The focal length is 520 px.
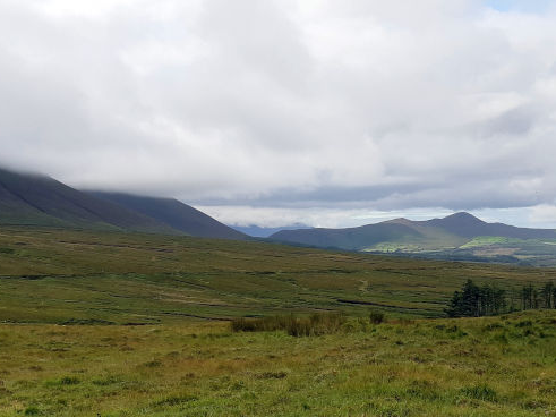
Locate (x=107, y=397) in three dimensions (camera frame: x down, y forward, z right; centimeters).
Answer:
(532, 1490, -465)

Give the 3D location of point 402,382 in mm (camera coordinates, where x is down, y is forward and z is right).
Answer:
(4803, 13530, 3448)

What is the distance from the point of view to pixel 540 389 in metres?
12.6

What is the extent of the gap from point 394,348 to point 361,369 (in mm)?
5577

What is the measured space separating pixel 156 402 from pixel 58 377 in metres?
6.20

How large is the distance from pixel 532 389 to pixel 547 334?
11.1m

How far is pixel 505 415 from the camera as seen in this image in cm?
991

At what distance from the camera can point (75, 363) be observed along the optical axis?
23015mm

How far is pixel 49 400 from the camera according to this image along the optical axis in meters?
15.0

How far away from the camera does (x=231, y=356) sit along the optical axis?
22256mm

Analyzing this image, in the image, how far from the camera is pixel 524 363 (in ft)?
55.8

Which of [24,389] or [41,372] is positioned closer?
[24,389]

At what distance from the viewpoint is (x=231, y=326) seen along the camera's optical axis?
33.6 metres

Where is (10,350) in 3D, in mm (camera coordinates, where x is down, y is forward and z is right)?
(7222, 27465, -12986)

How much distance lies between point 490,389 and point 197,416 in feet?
23.6

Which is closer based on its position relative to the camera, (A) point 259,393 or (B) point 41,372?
(A) point 259,393

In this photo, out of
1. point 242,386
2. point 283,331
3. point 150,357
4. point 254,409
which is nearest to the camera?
point 254,409

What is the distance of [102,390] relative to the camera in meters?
16.1

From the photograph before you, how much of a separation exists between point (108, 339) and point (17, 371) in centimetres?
1046

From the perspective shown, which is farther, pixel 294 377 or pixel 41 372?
pixel 41 372

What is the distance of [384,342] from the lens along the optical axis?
22.8 meters

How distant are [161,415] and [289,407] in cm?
294

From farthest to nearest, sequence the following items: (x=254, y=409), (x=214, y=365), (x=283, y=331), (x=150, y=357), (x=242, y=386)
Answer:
(x=283, y=331), (x=150, y=357), (x=214, y=365), (x=242, y=386), (x=254, y=409)
